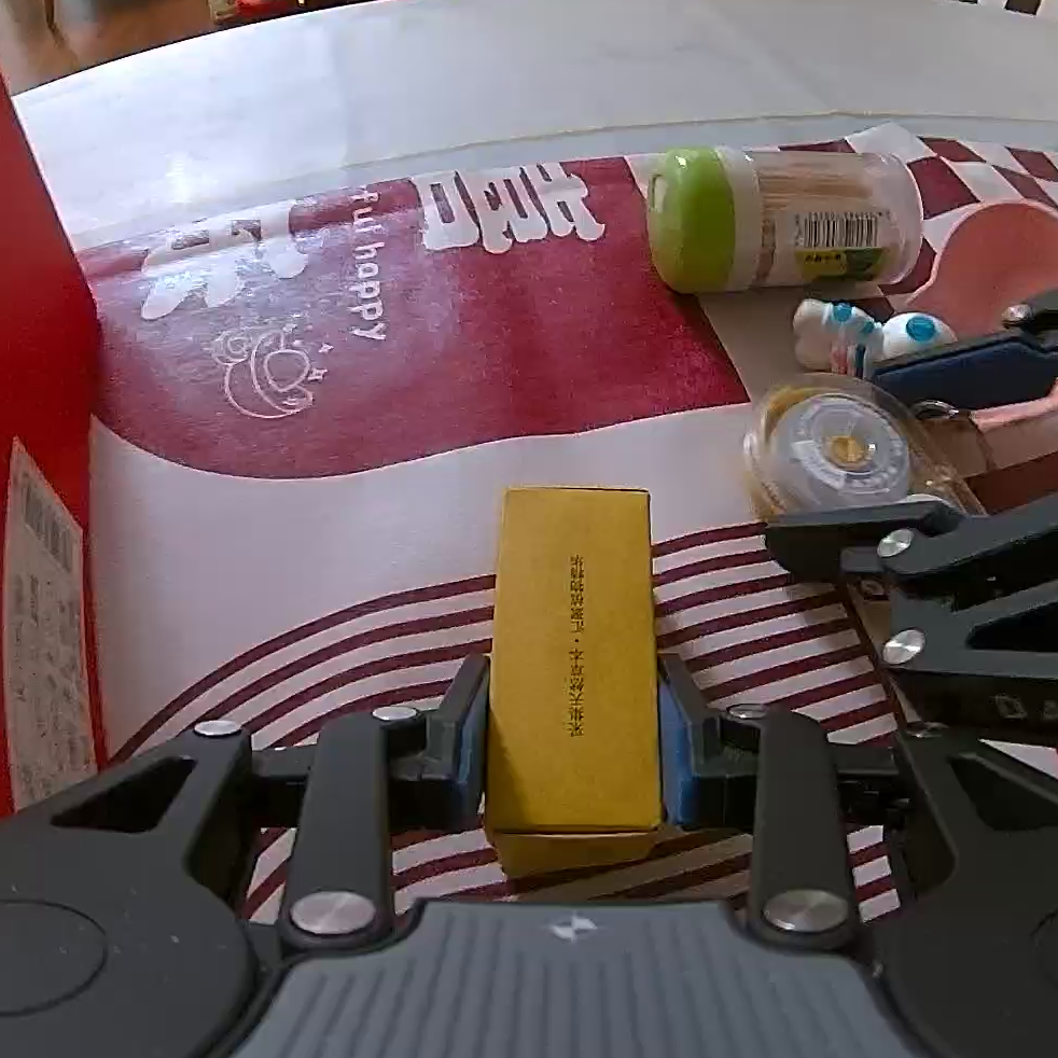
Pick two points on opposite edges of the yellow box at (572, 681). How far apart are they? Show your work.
Actual size ≈ 2.8 cm
Edge pixels: (490, 681), (655, 681)
Size in pixels = 655 - 490 = 165 px
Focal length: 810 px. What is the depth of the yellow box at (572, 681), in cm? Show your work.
Depth = focal length * actual size / size in pixels = 810 * 2.8 / 165 = 13.7 cm
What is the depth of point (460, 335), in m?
0.233
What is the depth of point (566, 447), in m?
0.211
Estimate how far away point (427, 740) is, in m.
0.112
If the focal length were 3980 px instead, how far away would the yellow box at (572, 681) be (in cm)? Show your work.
Depth = focal length * actual size / size in pixels = 3980 * 2.8 / 165 = 67.5 cm
